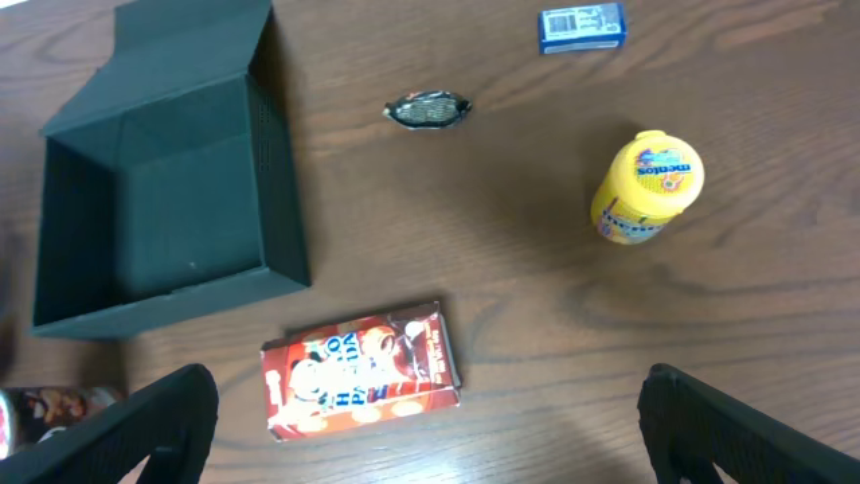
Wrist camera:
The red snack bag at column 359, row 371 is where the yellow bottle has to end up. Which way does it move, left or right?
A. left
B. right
A. left
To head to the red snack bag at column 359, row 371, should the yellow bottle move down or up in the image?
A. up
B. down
B. down
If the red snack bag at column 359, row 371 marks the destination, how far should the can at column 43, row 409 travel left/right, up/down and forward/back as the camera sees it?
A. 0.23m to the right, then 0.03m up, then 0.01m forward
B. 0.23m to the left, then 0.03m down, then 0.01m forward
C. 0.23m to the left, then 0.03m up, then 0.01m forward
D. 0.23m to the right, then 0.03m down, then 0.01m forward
A. 0.23m to the right, then 0.03m up, then 0.01m forward
